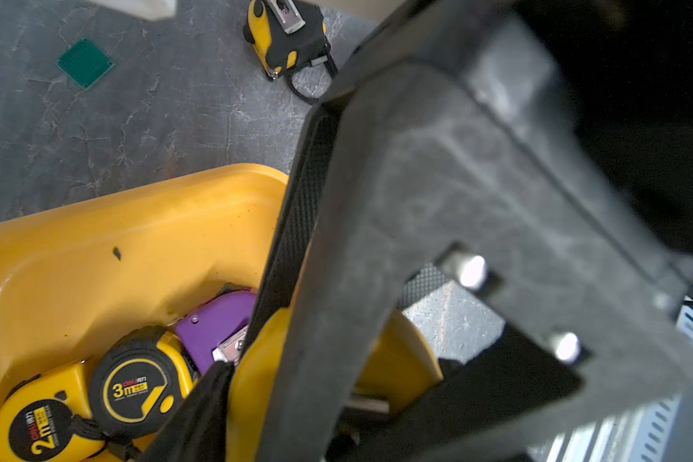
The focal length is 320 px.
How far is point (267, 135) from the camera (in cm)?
28.0
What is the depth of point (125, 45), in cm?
26.1
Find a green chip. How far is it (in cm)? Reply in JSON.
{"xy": [86, 64], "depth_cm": 25.3}
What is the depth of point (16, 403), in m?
0.21
